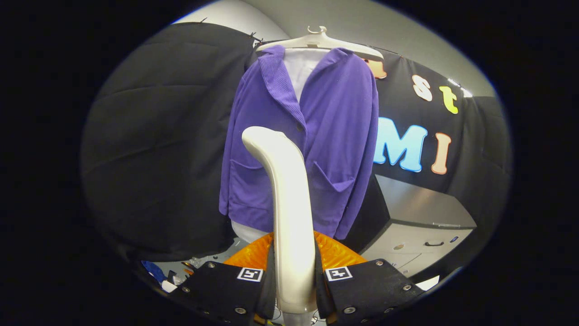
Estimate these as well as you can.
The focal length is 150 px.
The camera is separated from the purple jacket at (316, 145) by thirty centimetres.
Seen from the camera, the point at (201, 74) lies at a depth of fifty-six centimetres.
Along the camera's viewing axis, the white garment steamer at (285, 203) is twelve centimetres out.
The additional distance from the camera to the point at (227, 245), beyond the point at (364, 184), is seventy-four centimetres.
